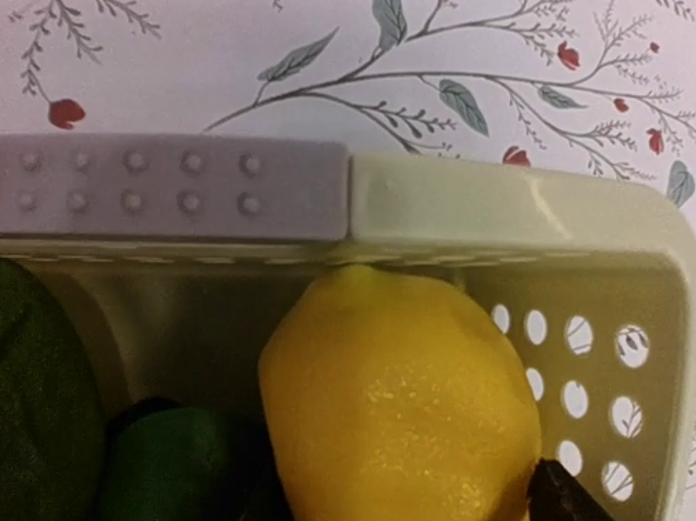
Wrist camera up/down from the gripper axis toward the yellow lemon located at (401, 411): Up
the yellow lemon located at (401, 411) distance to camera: 7.7 centimetres
